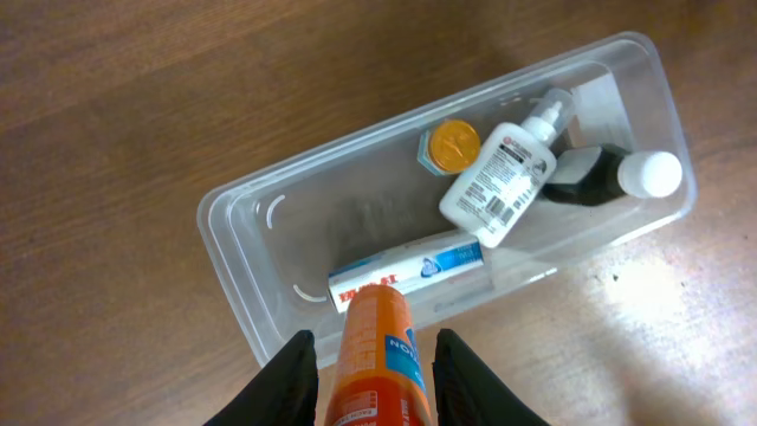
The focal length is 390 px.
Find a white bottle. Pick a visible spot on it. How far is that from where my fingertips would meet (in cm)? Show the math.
Where the fingertips would meet: pixel (375, 349), depth ≈ 9.5 cm
White bottle: pixel (490, 195), depth ≈ 31.6 cm
Ahead = object depth − fingertip depth = 31.6 − 9.5 = 22.1 cm
Right of the fingertips ≈ 9.2 cm
Down from the fingertips ≈ -4.9 cm
Straight-line distance = √(ahead² + right² + down²) = √(22.1² + 9.2² + (-4.9)²) = 24.4 cm
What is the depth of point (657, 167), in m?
0.241
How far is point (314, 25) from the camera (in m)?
0.331
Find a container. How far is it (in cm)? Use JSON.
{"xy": [337, 205], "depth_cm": 34.2}
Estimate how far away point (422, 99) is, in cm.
34.2
